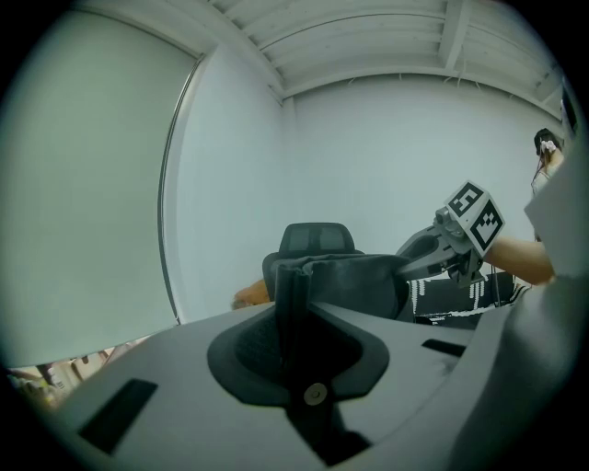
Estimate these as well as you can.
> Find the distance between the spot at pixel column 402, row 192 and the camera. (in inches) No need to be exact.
43 in
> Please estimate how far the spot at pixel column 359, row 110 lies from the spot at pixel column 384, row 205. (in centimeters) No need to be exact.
108 cm
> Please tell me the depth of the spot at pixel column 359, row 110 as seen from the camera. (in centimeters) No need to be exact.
113 cm
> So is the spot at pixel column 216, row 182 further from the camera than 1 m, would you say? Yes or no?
no
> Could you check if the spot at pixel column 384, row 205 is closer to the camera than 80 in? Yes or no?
yes
